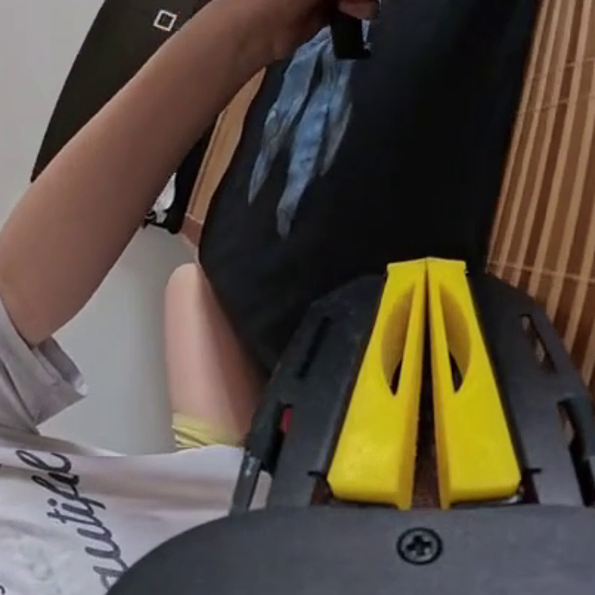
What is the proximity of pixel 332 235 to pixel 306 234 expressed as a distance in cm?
7.0

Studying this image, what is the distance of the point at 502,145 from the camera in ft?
0.770

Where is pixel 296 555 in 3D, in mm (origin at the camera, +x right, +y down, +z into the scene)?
(-2, 32, 49)

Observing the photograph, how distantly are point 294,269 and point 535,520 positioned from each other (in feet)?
1.519

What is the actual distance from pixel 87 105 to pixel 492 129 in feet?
6.567

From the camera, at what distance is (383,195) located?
34.4 centimetres

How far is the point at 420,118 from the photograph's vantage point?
309 millimetres

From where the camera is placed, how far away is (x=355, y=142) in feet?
1.354

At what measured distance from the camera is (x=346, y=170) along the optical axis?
420mm

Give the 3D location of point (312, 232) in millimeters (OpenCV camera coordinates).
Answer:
(16, -73, 472)

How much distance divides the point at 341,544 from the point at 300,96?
63.3 centimetres

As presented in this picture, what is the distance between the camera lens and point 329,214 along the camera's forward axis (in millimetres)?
439

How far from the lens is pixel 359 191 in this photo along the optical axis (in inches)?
15.24

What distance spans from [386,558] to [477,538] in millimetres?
11

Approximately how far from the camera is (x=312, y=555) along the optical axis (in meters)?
0.048

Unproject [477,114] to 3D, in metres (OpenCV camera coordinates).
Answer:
(0.122, -0.126, 0.250)

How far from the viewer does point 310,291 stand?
17.76 inches

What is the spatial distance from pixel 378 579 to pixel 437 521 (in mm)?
10
